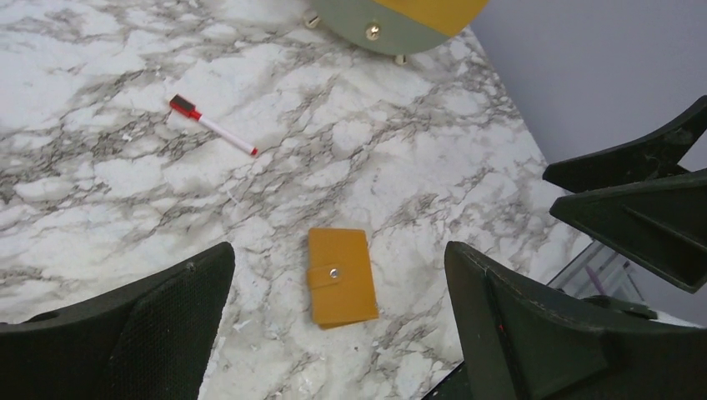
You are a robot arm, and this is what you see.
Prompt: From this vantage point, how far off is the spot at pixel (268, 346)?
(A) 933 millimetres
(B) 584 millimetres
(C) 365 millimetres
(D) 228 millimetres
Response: (C) 365 millimetres

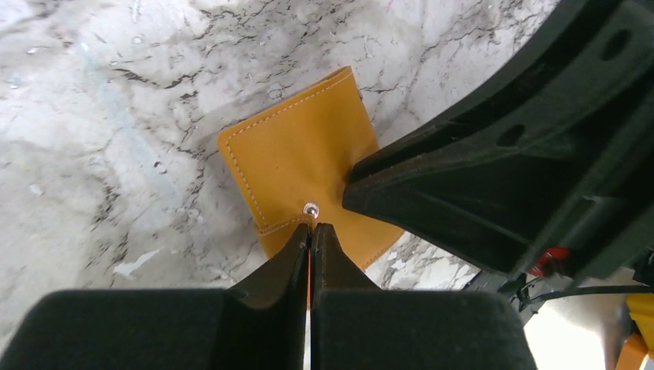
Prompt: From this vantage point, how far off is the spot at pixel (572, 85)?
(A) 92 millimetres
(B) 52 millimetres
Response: (A) 92 millimetres

